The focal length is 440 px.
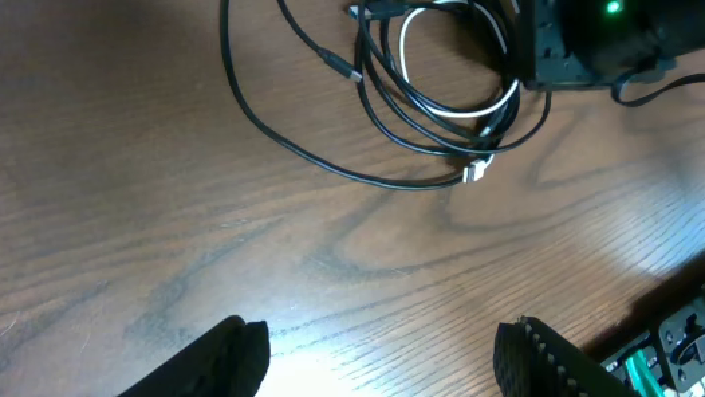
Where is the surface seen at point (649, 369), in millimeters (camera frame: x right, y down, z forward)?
(259, 149, 362)

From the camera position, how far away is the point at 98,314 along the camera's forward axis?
0.852ft

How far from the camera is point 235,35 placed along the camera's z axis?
295mm

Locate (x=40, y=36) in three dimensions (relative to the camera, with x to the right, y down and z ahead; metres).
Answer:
(-0.179, -0.093, 0.260)

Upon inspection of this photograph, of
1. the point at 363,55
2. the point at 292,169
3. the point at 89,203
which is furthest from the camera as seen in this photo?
the point at 363,55

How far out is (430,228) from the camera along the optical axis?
0.332 metres

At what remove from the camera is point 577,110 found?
389 millimetres

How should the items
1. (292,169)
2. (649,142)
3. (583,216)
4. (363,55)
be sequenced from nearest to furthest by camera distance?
1. (292,169)
2. (363,55)
3. (583,216)
4. (649,142)

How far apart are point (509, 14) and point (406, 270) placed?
0.240 meters

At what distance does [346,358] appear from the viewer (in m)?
0.304

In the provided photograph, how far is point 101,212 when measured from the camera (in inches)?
10.37

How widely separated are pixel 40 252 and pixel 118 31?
0.449ft

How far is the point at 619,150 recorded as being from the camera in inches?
15.88

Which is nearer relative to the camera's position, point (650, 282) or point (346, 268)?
point (346, 268)

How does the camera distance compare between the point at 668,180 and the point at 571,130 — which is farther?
the point at 668,180

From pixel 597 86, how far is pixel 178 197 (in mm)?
275

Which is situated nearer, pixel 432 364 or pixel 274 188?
pixel 274 188

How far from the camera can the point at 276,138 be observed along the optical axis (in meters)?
0.298

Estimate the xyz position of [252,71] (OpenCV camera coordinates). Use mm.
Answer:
(-67, -86, 297)

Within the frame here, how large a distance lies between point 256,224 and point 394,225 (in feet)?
0.325

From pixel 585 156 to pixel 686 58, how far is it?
0.201 metres

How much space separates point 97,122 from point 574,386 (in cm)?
28.2

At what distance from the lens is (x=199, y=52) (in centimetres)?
28.7
